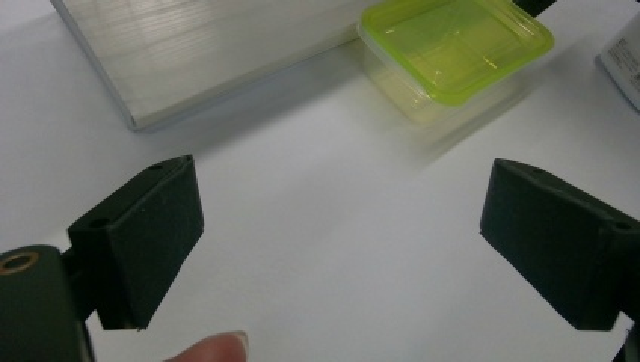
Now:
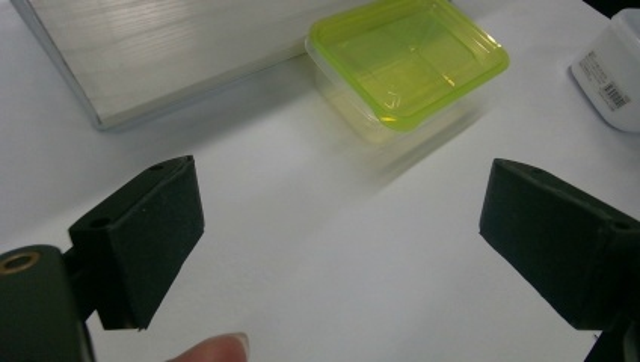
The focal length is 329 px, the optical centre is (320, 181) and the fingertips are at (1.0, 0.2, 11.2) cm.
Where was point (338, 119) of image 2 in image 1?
[384, 102]
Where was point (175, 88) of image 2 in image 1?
[204, 88]
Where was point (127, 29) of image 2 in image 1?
[156, 35]
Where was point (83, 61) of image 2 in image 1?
[117, 66]
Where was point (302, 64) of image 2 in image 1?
[351, 49]
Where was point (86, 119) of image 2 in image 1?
[122, 121]
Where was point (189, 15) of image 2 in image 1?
[214, 19]
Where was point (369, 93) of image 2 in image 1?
[419, 72]
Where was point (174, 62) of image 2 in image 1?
[201, 64]
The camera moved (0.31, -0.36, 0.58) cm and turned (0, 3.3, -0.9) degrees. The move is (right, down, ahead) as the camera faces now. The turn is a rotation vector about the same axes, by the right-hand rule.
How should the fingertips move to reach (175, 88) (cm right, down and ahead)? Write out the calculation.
In image 1: (204, 88)
Lens distortion: small
With the camera's turn undone = (204, 88) rotated by (0, -3.3, 0.9) degrees = (184, 84)
Shift in x = 184 - 175 = 9 px, too small to triangulate
Depth ≈ 24.0 cm
Right of the camera = (x - centre x) × depth / focal length = (175 - 320) × 24.0 / 329 = -10.6 cm
Down from the camera = (y - centre y) × depth / focal length = (88 - 181) × 24.0 / 329 = -6.8 cm
Offset = (right, down, depth) - fingertips = (-10.6, -6.8, 24.0) - (1.0, 0.2, 11.2) = (-11.6, -7.0, 12.8) cm
Would closing now pinch that exact spot? no
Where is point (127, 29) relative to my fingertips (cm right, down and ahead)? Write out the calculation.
In image 1: (156, 35)
Lens distortion: small
With the camera's turn undone = (156, 35) rotated by (0, -3.3, 0.9) degrees = (134, 28)
Shift in x = 134 - 127 = 7 px, too small to triangulate
Depth ≈ 26.0 cm
Right of the camera ≈ -15.4 cm
Down from the camera ≈ -12.2 cm
Offset = (right, down, depth) - fingertips = (-15.4, -12.2, 26.0) - (1.0, 0.2, 11.2) = (-16.4, -12.4, 14.8) cm
Would closing now pinch that exact spot? no
